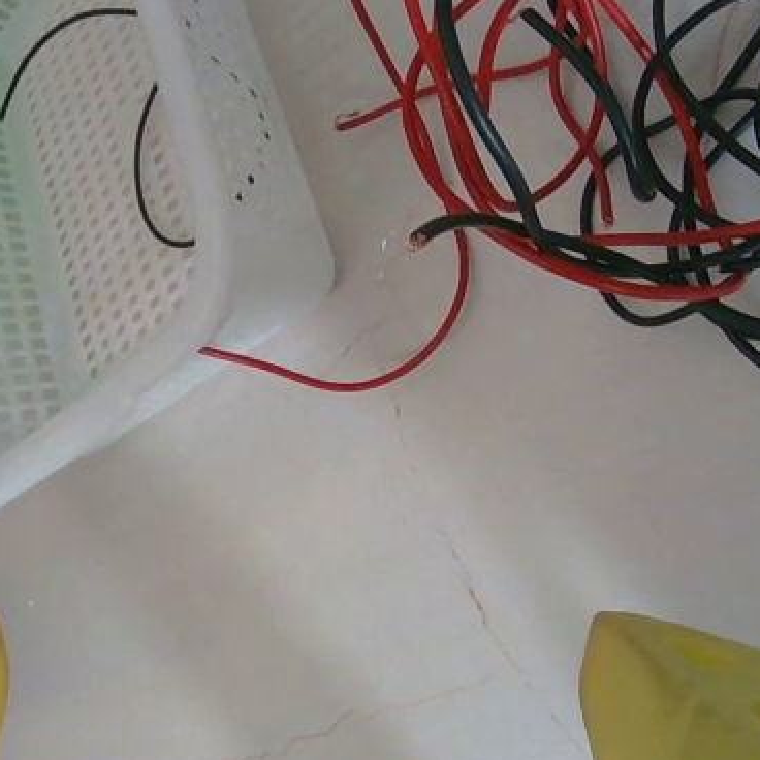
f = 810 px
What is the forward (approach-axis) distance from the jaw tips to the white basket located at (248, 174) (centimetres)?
22.0 cm
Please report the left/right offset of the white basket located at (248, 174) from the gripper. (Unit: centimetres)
left by 1.6 cm
